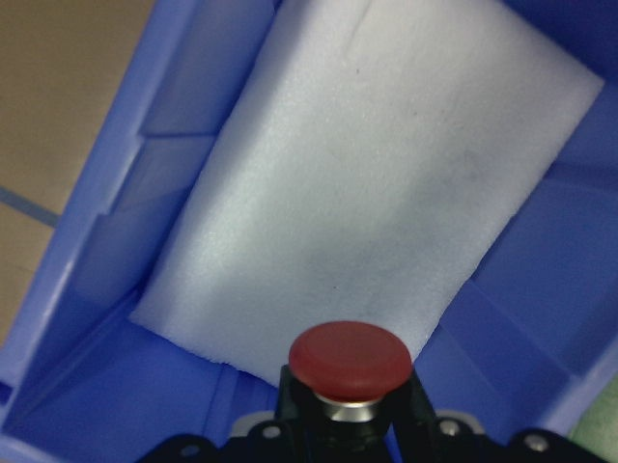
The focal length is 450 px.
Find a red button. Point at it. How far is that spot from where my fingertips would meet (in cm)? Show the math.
Where the fingertips would meet: at (346, 393), depth ≈ 16.0 cm
Red button: at (349, 361), depth ≈ 15.0 cm
Ahead = object depth − fingertip depth = 15.0 − 16.0 = -1.0 cm
Right of the fingertips ≈ 0.0 cm
Down from the fingertips ≈ -1.5 cm
Total distance = √(ahead² + right² + down²) = √((-1.0)² + 0.0² + (-1.5)²) = 1.8 cm
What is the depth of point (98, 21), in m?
0.26
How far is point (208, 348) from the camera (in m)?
0.27
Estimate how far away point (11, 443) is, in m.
0.17
